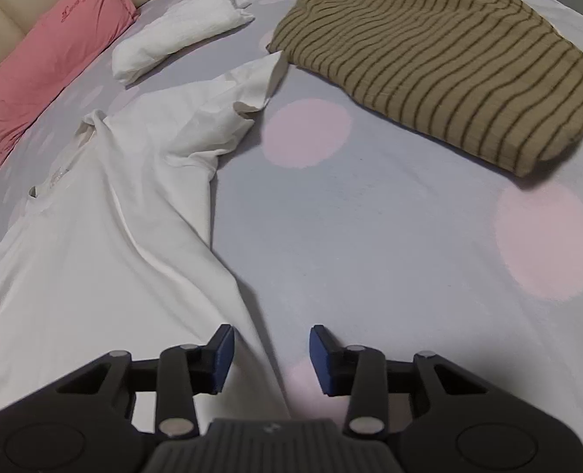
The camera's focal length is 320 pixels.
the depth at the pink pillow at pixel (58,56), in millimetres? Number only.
704
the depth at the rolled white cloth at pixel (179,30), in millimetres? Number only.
378
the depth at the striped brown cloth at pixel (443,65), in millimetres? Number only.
185
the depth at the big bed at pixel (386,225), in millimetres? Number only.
174
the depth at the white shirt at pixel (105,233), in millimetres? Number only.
255
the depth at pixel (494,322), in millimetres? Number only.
130
